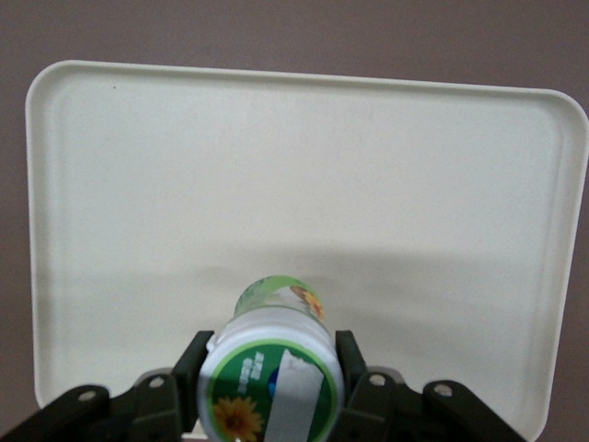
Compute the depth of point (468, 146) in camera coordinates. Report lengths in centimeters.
25.4 centimeters.
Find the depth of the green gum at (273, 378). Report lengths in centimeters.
12.3 centimeters.
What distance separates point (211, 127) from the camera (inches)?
10.0 inches.
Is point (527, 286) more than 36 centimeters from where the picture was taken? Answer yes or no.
No.
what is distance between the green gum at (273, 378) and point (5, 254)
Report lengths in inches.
10.2 inches.
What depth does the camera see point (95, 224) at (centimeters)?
26.3 centimeters.
